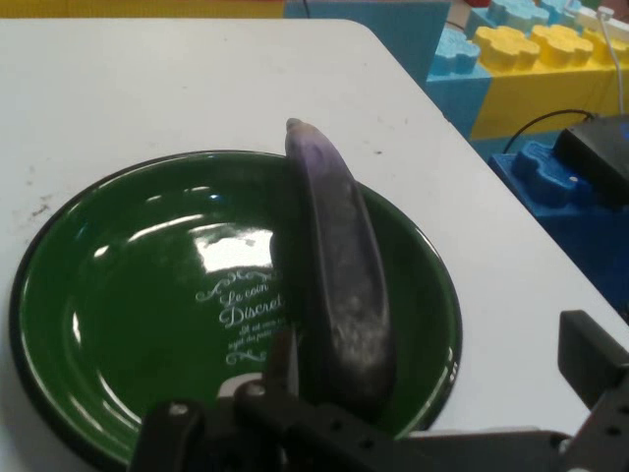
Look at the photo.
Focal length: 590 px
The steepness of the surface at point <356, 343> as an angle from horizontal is 22 degrees.
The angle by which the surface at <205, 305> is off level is 1 degree.
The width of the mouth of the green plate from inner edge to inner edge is 210 mm.
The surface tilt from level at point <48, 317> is 54 degrees.
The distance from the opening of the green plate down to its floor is 30 mm.
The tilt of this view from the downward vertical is 47 degrees.
